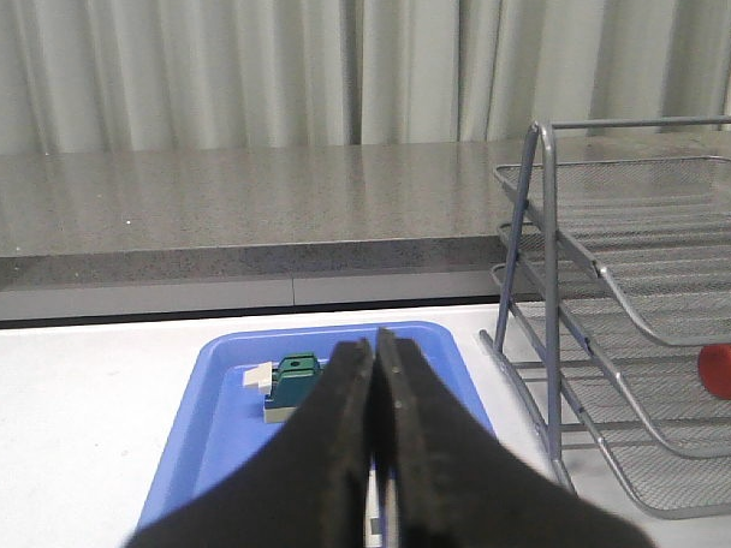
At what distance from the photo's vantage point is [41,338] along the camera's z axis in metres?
0.705

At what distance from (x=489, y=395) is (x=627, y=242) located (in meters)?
0.192

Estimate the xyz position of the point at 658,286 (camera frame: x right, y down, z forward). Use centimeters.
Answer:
(22.0, 0.9, 44.4)

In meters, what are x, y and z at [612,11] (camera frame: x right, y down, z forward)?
(0.494, -0.525, 1.155)

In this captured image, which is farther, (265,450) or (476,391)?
(476,391)

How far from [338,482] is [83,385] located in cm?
62.2

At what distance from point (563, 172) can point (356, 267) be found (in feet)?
0.872

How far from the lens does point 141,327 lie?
72.4 centimetres

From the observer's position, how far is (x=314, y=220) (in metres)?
0.788

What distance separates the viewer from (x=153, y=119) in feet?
3.881

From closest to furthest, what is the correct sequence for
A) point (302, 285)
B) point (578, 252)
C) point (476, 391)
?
point (578, 252) < point (476, 391) < point (302, 285)

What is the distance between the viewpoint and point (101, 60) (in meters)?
1.149

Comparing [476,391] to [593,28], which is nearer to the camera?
[476,391]

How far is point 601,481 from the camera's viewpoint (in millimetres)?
475

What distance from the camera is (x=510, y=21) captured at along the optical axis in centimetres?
112.0

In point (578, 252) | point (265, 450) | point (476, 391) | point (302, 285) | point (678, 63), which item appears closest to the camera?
point (265, 450)

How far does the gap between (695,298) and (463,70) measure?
2.847 feet

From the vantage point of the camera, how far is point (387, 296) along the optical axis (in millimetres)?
755

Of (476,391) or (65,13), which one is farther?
(65,13)

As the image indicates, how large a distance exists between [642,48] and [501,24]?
0.300 metres

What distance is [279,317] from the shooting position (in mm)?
739

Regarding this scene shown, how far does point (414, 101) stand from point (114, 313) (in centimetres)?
72.0

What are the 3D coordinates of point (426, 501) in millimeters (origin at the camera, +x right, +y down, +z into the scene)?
(6, 24, 65)
